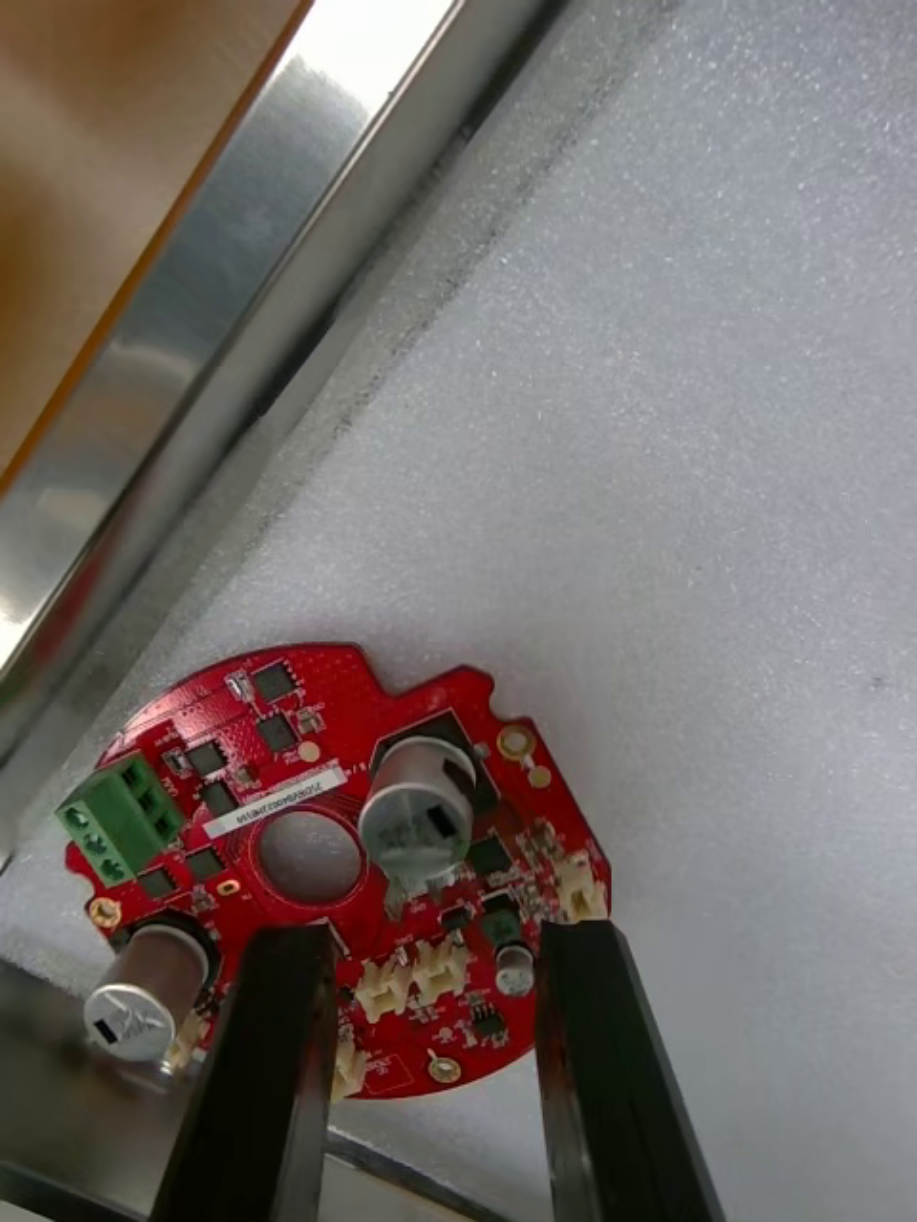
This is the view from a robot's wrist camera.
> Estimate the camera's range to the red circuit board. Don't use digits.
Twelve centimetres.
